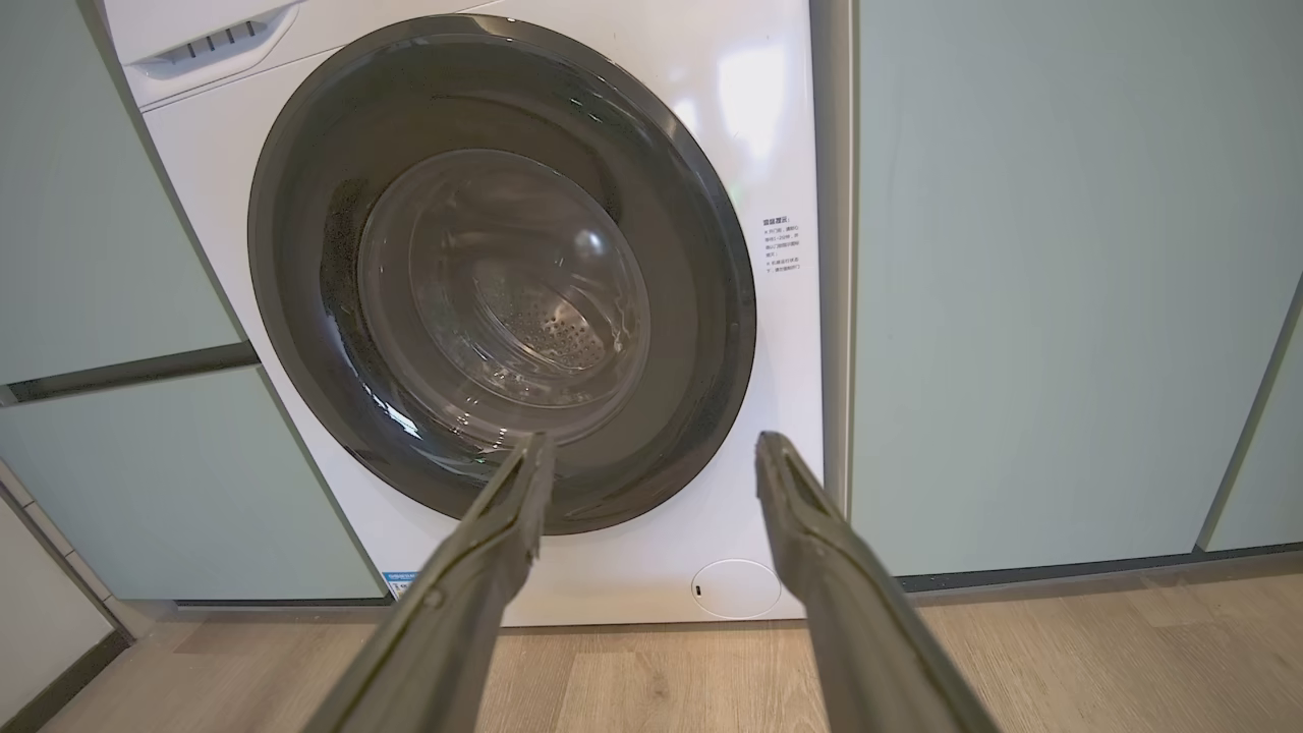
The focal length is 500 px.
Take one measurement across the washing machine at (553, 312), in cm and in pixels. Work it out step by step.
Actual size ≈ 61.2 cm
Opposite edges: (236, 312), (818, 312)
Apparent size = 818 − 236 = 582 px
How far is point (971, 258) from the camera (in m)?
0.46
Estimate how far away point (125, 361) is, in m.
0.59
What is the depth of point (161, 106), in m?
0.45
